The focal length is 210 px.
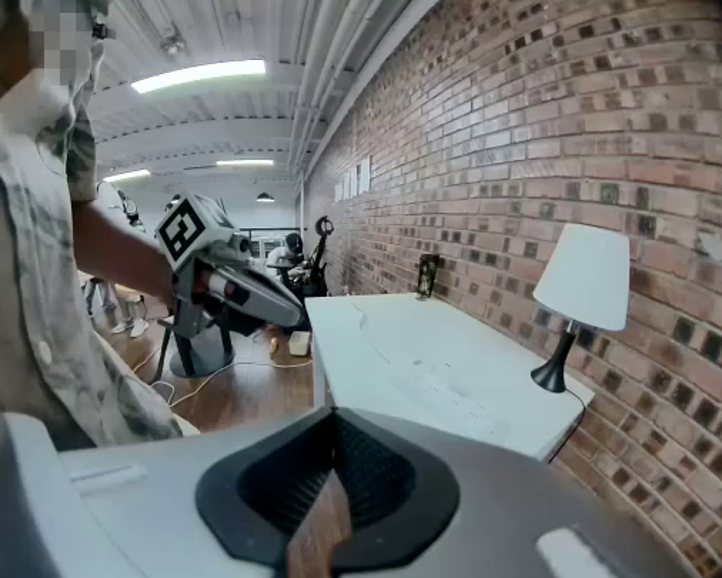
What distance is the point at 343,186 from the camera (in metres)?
2.320

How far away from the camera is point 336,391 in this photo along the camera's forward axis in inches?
14.96

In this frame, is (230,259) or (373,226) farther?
(373,226)

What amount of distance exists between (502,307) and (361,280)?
1.320m

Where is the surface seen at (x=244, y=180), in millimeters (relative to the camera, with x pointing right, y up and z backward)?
(-2536, 2484, -4157)

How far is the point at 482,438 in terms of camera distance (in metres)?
0.286

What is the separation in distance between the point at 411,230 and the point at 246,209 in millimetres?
4442

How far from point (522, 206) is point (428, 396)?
0.624 m

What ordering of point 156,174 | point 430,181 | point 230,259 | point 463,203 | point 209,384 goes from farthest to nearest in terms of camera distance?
1. point 156,174
2. point 209,384
3. point 430,181
4. point 463,203
5. point 230,259

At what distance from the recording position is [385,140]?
1.355 meters

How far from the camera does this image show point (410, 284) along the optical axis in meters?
1.203

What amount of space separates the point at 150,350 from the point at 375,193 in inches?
93.86

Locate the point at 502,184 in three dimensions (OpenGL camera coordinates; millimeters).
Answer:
(481, 350, -637)

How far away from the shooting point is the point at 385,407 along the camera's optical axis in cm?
35.0

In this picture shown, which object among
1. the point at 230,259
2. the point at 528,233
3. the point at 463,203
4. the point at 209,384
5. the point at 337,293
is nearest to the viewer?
the point at 230,259

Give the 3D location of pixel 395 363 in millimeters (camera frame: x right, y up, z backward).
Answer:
(84, -172, -485)

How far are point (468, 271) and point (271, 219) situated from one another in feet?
15.182

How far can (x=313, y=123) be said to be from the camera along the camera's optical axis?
103.77 inches

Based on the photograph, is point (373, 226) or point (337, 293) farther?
point (337, 293)

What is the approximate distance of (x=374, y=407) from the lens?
1.143 feet

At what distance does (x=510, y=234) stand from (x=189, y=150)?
19.270 feet

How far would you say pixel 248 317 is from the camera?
227mm

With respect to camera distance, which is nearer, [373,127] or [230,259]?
[230,259]
